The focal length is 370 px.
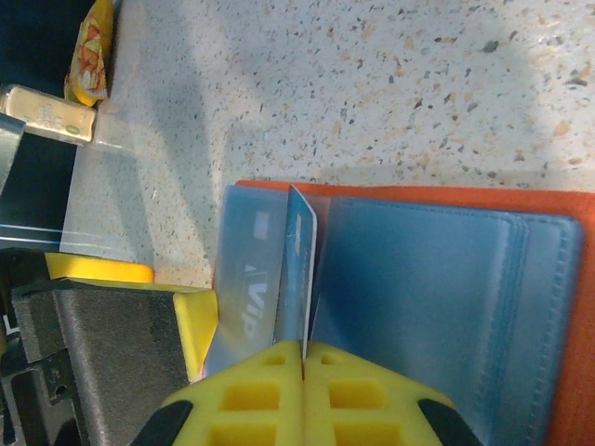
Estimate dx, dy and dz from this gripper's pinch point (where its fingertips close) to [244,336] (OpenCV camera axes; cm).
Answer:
(-2.4, 1.2, 5.9)

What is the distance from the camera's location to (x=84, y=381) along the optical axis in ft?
0.370

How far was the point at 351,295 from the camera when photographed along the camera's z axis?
0.372 feet

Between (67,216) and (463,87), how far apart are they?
1.781ft

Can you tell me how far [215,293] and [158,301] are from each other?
1.65 inches

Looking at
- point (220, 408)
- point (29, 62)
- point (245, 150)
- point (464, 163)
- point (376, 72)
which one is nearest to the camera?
point (220, 408)

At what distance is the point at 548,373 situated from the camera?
0.074 meters

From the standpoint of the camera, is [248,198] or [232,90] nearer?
[248,198]

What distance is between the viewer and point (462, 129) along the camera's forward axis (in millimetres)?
99

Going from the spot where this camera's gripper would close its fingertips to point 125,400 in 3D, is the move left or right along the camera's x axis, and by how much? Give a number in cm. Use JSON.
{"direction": "left", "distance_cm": 5.9}

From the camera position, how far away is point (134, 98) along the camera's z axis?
33.4 cm

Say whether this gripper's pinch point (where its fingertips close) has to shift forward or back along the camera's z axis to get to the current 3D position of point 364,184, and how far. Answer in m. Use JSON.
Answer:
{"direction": "forward", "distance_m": 0.028}

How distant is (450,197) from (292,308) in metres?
0.064

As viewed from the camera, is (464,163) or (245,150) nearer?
(464,163)

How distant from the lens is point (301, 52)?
0.156 m

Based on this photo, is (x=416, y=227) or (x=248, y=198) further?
(x=248, y=198)

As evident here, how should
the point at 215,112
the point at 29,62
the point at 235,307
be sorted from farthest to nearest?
the point at 29,62
the point at 215,112
the point at 235,307

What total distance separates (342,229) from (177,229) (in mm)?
140

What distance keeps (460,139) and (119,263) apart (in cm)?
21.0

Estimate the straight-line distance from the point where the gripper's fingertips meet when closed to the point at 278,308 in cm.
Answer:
4.3

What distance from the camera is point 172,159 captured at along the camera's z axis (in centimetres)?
24.7

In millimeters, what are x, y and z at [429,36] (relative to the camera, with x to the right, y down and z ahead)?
(40, -58, 110)

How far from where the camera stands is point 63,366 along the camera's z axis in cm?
11.3

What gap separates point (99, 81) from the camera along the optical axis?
0.398 meters

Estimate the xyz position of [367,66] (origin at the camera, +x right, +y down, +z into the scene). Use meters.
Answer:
(0.024, -0.056, 0.127)

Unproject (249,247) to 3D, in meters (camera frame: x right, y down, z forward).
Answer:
(-0.021, 0.009, 0.156)

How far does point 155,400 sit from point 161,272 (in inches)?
4.70
